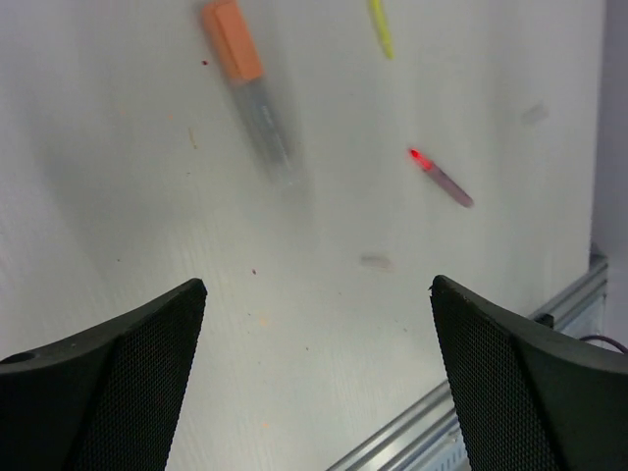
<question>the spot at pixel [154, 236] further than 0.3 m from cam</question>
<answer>No</answer>
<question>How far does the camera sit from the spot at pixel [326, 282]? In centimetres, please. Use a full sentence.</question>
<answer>Seen from the camera, the spot at pixel [326, 282] lies at a depth of 30.9 cm.</answer>
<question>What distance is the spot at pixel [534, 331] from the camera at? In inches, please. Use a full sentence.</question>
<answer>The distance between the lens and the spot at pixel [534, 331] is 3.6 in.</answer>
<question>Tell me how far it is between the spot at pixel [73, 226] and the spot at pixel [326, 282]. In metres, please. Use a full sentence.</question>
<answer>Taking depth into account, the spot at pixel [73, 226] and the spot at pixel [326, 282] are 0.178 m apart.</answer>
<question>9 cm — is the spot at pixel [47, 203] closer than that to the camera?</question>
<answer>No</answer>
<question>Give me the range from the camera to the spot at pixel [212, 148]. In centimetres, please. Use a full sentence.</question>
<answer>The camera sees the spot at pixel [212, 148] at a depth of 23.9 cm.</answer>
